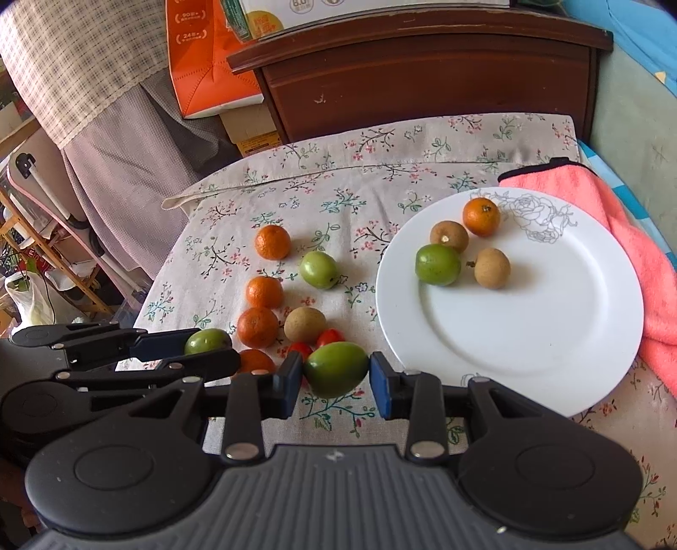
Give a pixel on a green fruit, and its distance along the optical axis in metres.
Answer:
[437, 265], 0.203 metres

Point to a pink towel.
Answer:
[626,237]

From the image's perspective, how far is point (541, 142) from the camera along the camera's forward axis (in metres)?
0.299

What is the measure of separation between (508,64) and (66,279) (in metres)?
1.148

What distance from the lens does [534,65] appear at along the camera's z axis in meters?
0.253

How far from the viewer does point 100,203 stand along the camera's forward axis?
0.493 meters

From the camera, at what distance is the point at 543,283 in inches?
7.52

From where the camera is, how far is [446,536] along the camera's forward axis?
0.034 m

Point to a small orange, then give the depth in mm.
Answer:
(481, 217), 218 mm

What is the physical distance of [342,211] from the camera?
1.003ft

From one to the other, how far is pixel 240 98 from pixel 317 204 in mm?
272

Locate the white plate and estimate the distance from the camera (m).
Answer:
(550,339), 0.165 m

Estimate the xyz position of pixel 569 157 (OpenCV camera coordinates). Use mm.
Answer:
(294, -158, 287)

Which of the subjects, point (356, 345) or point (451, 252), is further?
point (451, 252)

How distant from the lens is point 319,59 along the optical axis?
304mm

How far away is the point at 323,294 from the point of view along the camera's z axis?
0.815 ft

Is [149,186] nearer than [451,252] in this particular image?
No

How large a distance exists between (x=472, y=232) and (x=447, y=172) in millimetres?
118

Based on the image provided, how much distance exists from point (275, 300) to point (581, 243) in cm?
25.0

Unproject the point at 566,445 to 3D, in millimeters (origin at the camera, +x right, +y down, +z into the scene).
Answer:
(51, 35, 48)

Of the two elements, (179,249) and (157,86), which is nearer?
(179,249)
